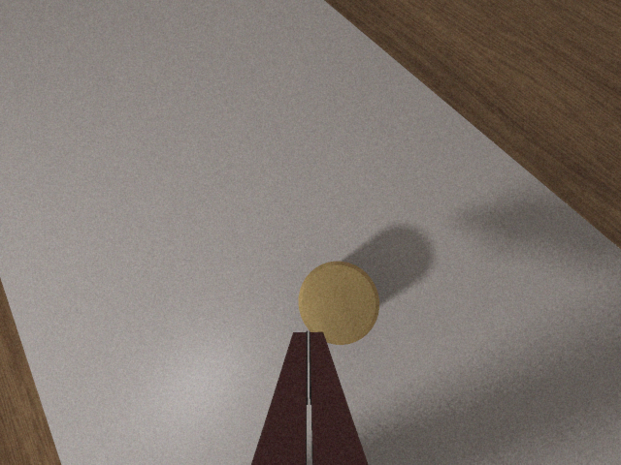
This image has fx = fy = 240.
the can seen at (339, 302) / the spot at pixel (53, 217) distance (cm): 51.3
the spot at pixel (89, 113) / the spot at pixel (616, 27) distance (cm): 207.6
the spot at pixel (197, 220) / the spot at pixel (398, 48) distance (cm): 140.1
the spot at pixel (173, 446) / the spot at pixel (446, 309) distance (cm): 39.1
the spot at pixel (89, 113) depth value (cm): 44.9
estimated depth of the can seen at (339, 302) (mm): 212
